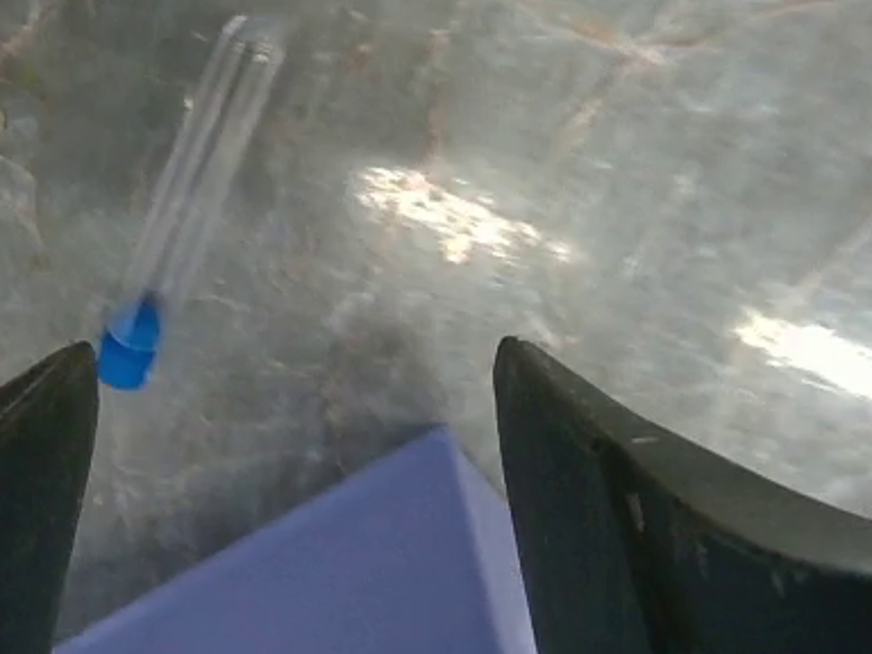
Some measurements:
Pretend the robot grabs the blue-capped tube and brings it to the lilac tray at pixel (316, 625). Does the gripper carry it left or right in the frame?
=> Right.
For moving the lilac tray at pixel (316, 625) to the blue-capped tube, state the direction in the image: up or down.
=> Up.
